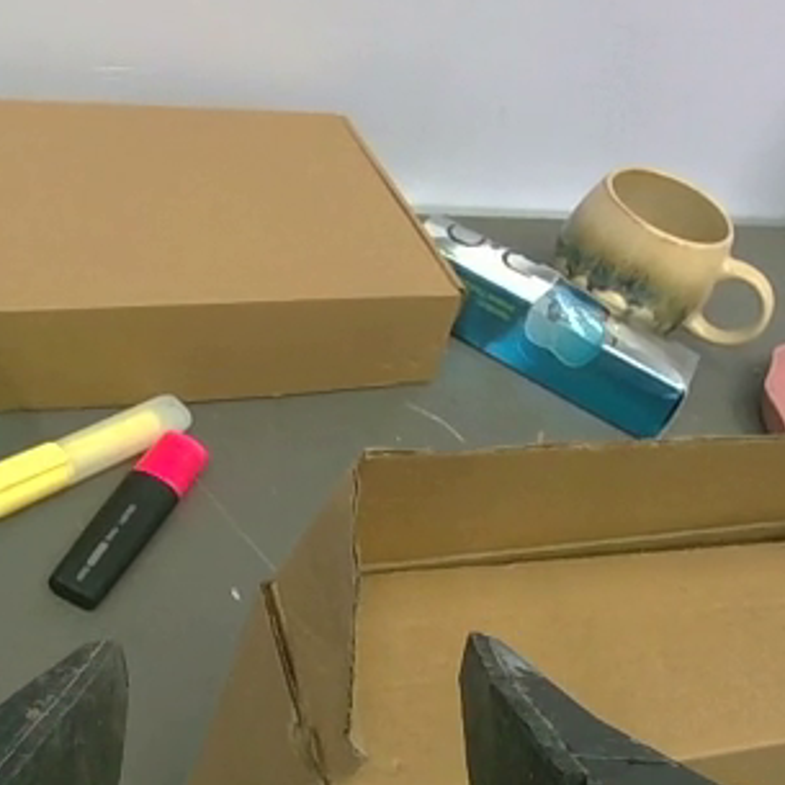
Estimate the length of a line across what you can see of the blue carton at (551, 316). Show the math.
Real size ≈ 5.7 cm
Edges: (520, 371), (569, 286)
Apparent size = √((569 − 520)² + (371 − 286)²) = 98 px
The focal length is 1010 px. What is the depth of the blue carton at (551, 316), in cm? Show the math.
Depth = focal length × real size / apparent size = 1010 × 5.7 / 98 = 58.7 cm
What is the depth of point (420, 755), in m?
0.22
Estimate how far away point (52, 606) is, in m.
0.43
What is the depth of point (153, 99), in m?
0.62
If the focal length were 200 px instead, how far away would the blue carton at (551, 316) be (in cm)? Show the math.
Depth = focal length × real size / apparent size = 200 × 5.7 / 98 = 11.6 cm
